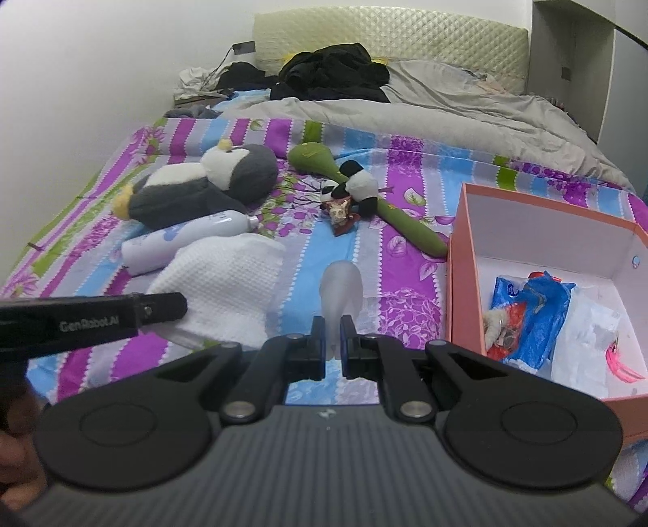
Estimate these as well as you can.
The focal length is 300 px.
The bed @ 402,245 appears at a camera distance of 460 mm.
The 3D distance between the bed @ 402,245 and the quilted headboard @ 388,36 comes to 1757 mm.
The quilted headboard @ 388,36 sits 1526 mm from the camera.
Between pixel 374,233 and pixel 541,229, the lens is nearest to pixel 541,229.
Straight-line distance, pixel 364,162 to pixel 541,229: 417 mm.
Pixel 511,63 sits 1396 mm from the camera.
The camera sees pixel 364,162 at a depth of 664 mm.
